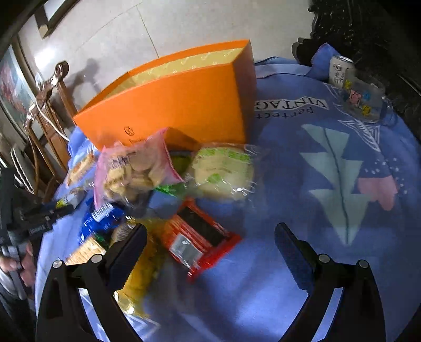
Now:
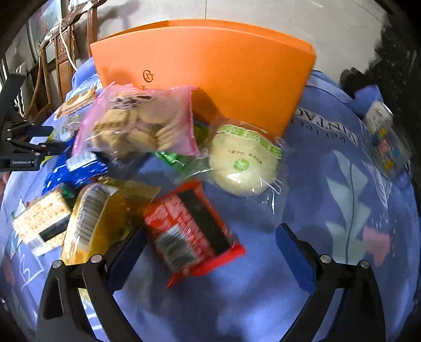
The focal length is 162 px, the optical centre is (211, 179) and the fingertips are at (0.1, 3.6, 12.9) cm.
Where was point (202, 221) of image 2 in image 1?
[197, 225]
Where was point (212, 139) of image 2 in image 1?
[191, 165]
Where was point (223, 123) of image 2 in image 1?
[200, 148]
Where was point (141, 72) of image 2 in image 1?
[122, 129]
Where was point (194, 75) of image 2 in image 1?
[162, 118]
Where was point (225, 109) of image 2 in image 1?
[197, 136]
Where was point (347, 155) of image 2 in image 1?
[319, 122]
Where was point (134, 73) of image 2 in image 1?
[117, 132]
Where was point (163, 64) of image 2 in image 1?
[135, 118]
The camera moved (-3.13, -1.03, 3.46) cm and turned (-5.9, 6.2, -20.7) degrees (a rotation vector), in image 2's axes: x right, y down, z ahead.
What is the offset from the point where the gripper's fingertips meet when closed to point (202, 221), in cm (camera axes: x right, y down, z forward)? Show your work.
Same point in image 1: (197, 225)
Lens distortion: small
Without the rotation = (197, 225) rotated by (5.9, -6.2, 20.7) degrees = (167, 198)
Shift in x = 167 − 202 = -35 px
Pixels from centre = 167 − 211 = -44 px
Depth = (focal length × move right − pixels from centre × move ahead) ÷ shift = (162 × (-3.13) − (-44) × 3.46) ÷ (-35) = (-507.06 − (-152.24)) ÷ (-35) = -354.82 ÷ (-35) = 10.1 cm
Right of the camera = (x − centre x) × depth ÷ focal length = (202 − 211) × 10.1 ÷ 162 = -0.6 cm
Down from the camera = (y − centre y) × depth ÷ focal length = (221 − 179) × 10.1 ÷ 162 = 2.6 cm
Offset = (right, down, depth) − fingertips = (-0.6, 2.6, 10.1) − (0.1, 3.6, 12.9) = (-0.7, -1.0, -2.8) cm
Would closing now pinch that exact spot? maybe
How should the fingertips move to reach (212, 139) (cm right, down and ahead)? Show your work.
Same point in image 1: (191, 165)
Lens distortion: small
Without the rotation = (191, 165) rotated by (5.9, -6.2, 20.7) degrees = (182, 138)
Shift in x = 182 − 212 = -30 px
Pixels from centre = 182 − 211 = -29 px
Depth = (focal length × move right − pixels from centre × move ahead) ÷ shift = (162 × (-3.13) − (-29) × 3.46) ÷ (-30) = (-507.06 − (-100.34)) ÷ (-30) = -406.72 ÷ (-30) = 13.6 cm
Right of the camera = (x − centre x) × depth ÷ focal length = (212 − 211) × 13.6 ÷ 162 = 0.1 cm
Down from the camera = (y − centre y) × depth ÷ focal length = (139 − 179) × 13.6 ÷ 162 = -3.4 cm
Offset = (right, down, depth) − fingertips = (0.1, -3.4, 13.6) − (0.1, 3.6, 12.9) = (0.0, -7.0, 0.7) cm
Would closing now pinch that exact spot? no
